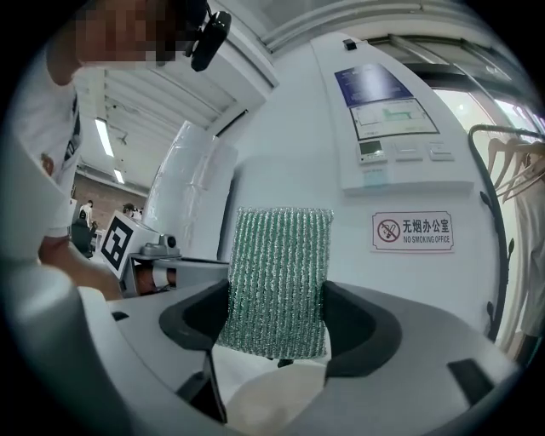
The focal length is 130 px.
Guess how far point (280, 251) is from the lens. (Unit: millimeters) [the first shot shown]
90 millimeters.
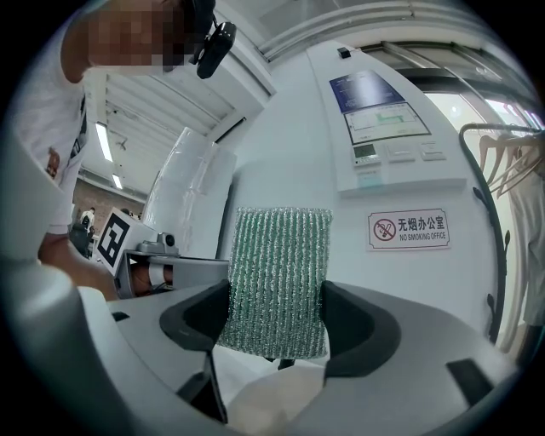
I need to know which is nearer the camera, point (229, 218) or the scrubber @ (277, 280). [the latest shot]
The scrubber @ (277, 280).
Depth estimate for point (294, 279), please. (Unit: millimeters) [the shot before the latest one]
82 millimeters.
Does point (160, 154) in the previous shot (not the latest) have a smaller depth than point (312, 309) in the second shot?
No.
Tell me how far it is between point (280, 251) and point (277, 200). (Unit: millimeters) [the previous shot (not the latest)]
480 millimeters.
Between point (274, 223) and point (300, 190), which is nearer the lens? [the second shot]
Point (274, 223).
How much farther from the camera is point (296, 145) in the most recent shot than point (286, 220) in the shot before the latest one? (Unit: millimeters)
516 millimeters.
